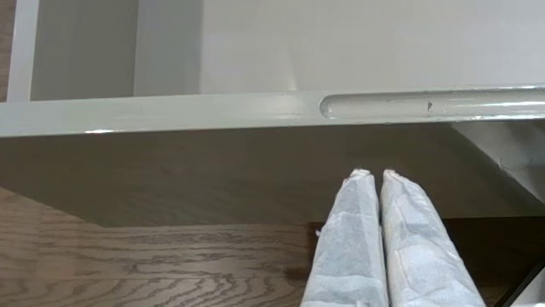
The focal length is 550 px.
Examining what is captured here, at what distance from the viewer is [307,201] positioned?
0.410 metres

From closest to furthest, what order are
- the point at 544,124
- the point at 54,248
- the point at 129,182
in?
1. the point at 544,124
2. the point at 129,182
3. the point at 54,248

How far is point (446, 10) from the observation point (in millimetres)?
511

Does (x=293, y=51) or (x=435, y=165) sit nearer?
(x=435, y=165)

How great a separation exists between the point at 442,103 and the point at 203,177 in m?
0.161

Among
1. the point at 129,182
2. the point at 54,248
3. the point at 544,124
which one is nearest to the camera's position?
the point at 544,124

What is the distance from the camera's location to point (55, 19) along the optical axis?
39.8cm

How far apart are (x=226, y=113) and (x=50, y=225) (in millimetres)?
750

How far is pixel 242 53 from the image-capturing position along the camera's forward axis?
529 millimetres

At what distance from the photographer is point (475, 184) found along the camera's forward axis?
0.357 meters

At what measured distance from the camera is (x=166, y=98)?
0.284 m

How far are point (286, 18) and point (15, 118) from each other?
0.298 m

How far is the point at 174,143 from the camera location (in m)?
0.297

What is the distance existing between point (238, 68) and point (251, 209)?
15.0 centimetres

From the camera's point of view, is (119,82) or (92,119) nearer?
(92,119)

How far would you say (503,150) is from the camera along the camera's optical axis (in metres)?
0.295

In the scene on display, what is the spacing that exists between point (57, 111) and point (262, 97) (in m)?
0.104

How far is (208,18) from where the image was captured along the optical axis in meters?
0.545

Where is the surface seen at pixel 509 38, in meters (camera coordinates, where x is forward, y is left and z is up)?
(0.494, -0.215, 0.105)

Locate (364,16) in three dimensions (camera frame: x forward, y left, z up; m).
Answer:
(0.521, -0.086, 0.126)

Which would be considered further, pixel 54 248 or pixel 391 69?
pixel 54 248

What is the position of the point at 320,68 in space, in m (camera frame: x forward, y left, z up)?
(0.513, -0.044, 0.076)

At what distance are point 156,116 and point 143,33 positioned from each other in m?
0.292
